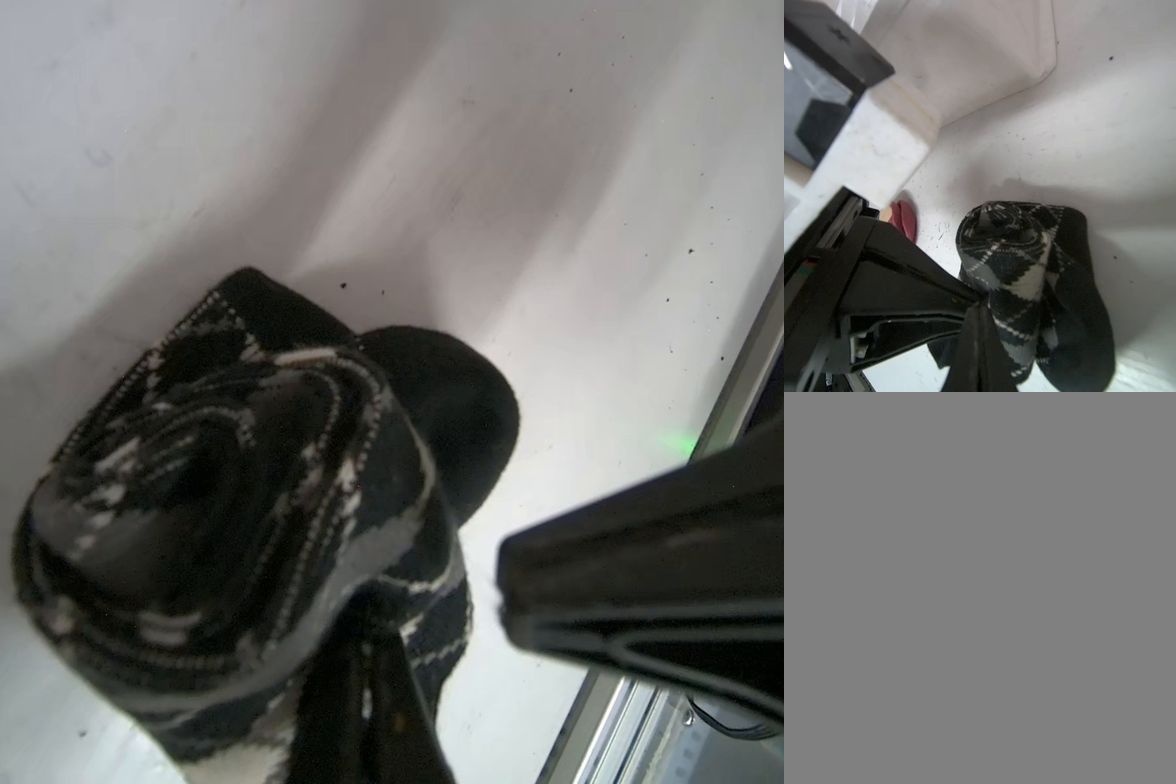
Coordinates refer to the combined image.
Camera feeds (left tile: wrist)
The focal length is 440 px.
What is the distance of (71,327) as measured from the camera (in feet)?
0.257

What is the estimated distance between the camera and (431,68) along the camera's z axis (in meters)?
0.112

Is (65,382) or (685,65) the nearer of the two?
(65,382)

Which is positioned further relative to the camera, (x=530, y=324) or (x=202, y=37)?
(x=530, y=324)

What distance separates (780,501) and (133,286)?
105mm

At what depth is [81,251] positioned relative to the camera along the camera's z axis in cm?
7.7

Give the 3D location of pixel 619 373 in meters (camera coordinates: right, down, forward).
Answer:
(0.089, -0.007, 0.181)

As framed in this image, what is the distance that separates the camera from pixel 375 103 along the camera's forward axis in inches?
4.13

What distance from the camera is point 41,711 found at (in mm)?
90

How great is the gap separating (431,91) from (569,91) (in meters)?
0.055

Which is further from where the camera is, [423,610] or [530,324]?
[530,324]

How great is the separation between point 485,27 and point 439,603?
135 mm

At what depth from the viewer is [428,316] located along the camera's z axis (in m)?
0.125

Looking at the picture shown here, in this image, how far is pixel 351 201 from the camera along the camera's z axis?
10.6cm

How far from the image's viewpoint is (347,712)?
67 millimetres

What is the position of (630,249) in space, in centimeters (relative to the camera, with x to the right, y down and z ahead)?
(8.9, -5.1, 17.1)

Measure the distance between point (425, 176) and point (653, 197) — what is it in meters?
0.108
